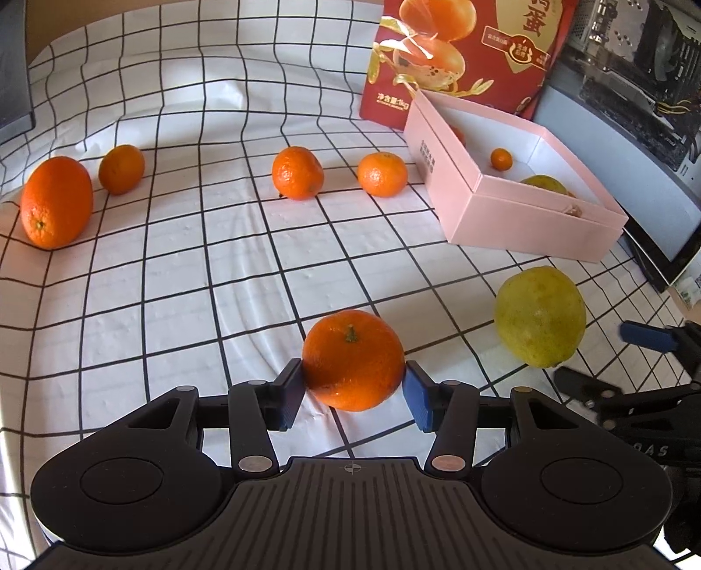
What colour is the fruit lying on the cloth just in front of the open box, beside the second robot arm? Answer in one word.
green
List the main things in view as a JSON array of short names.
["black gripper", "orange fruits", "green fruit", "pink box", "red package", "checked cloth", "second robot arm", "computer parts"]
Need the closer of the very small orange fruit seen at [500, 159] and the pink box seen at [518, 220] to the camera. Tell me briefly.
The pink box is closer.
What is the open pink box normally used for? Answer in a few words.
holding or storing things
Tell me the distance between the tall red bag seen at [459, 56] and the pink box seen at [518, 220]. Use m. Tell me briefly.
That's roughly 0.226 m.
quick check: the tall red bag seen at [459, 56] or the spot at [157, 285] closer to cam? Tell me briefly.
The spot at [157, 285] is the nearer one.
